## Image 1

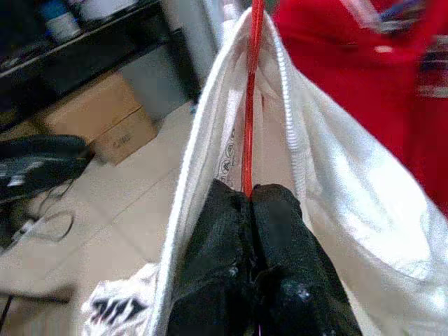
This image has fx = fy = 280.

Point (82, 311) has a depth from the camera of 97.3 cm.
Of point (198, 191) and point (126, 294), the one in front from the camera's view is point (198, 191).
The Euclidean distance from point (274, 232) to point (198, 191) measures 2.2 cm.
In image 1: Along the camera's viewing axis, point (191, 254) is 6.1 cm out.
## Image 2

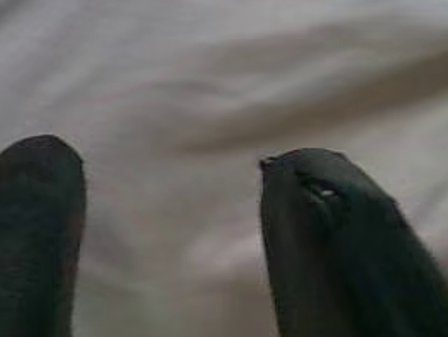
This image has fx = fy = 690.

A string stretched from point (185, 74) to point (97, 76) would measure 2.0 cm.
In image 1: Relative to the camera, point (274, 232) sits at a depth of 6.4 cm.
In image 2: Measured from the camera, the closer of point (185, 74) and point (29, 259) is point (29, 259).
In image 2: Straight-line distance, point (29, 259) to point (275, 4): 9.9 cm.
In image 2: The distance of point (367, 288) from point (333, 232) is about 0.9 cm.
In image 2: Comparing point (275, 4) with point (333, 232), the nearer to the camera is point (333, 232).
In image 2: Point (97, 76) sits 14.2 cm from the camera.
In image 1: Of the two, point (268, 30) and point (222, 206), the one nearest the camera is point (222, 206).
